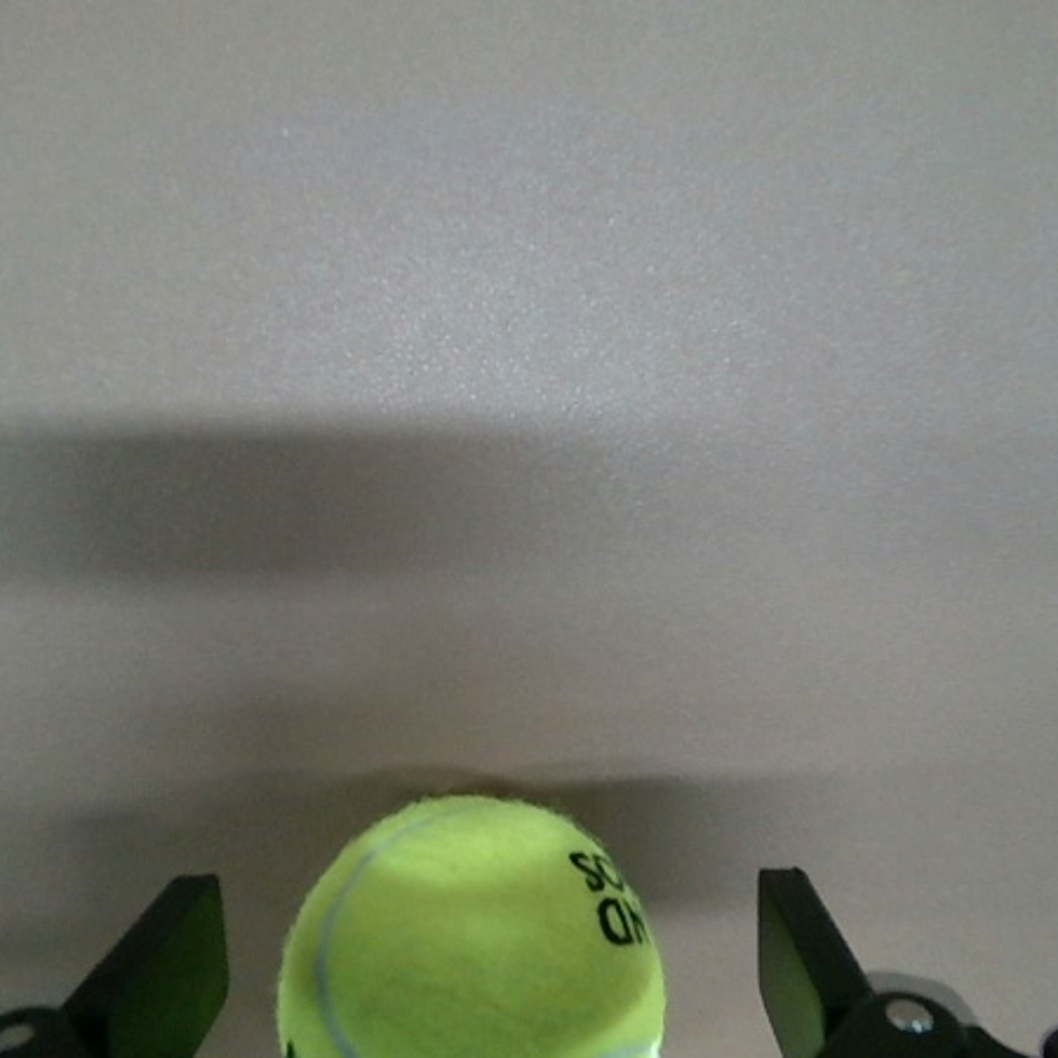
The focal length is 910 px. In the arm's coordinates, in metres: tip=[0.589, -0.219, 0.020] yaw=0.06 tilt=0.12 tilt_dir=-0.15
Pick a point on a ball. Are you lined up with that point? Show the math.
Ball: pixel (473, 974)
Going straight down, the gripper lands at: (493, 899)
Offset right in the picture ≈ -0.004 m
Offset up in the picture ≈ 0.001 m
Picture right, in the arm's axes = (cos(yaw), sin(yaw)) = (cos(0.06), sin(0.06)) = (0.998, 0.060)
Picture up, in the arm's axes = (-sin(yaw), cos(yaw)) = (-0.060, 0.998)
Move = offset right × picture right + offset up × picture up = -0.004 × (0.998, 0.060) + 0.001 × (-0.060, 0.998) = (-0.004, 0.001) m
Target = tip + move = (0.589, -0.219) + (-0.004, 0.001) = (0.585, -0.218) m
Length of the move = √((-0.004)² + 0.001²) = 0.004 m
Lined up (within 0.02 m)? 0.004 < 0.02, so yes
